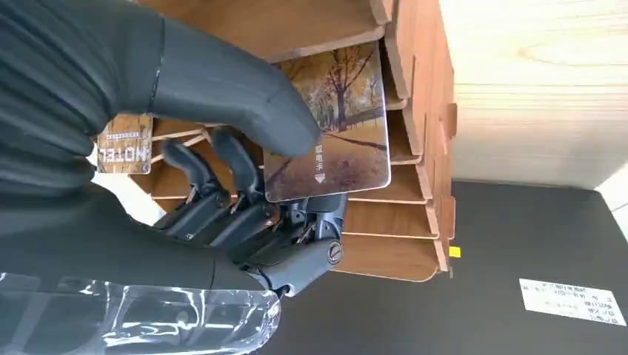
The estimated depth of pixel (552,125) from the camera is 10.0 inches.
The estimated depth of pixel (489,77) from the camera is 8.6 inches.
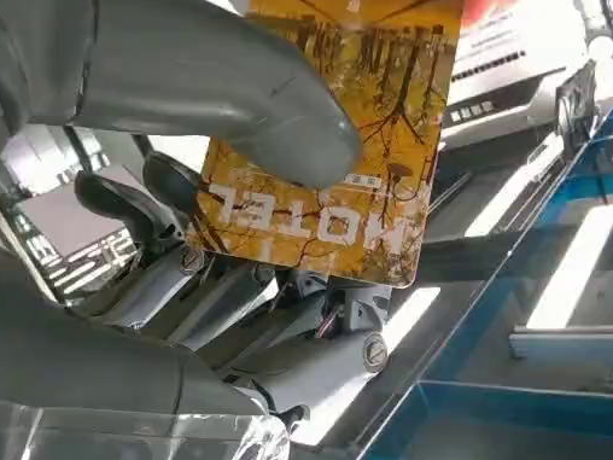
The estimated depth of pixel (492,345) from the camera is 104.9 inches.
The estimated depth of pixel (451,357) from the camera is 100.3 inches.
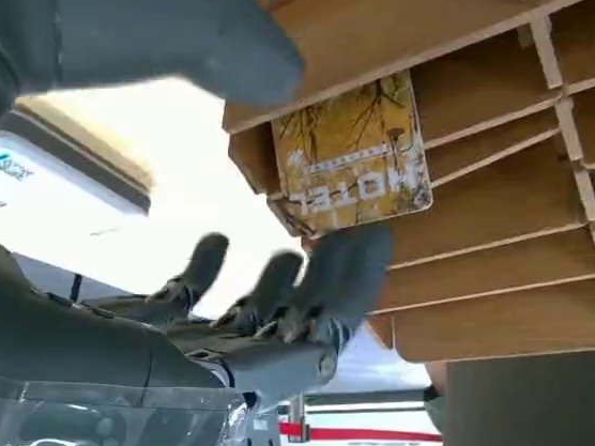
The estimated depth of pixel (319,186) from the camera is 6.5 inches.
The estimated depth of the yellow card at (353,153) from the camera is 6.3 inches.
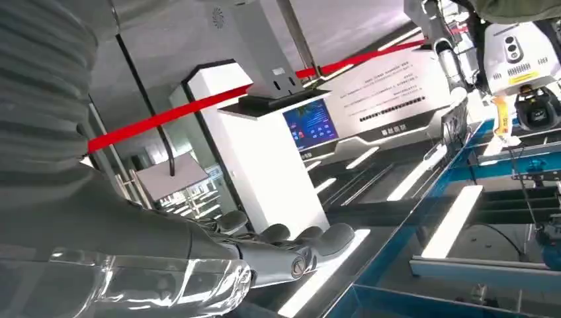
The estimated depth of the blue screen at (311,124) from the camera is 257.0 inches.
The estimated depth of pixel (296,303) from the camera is 98.4 inches.
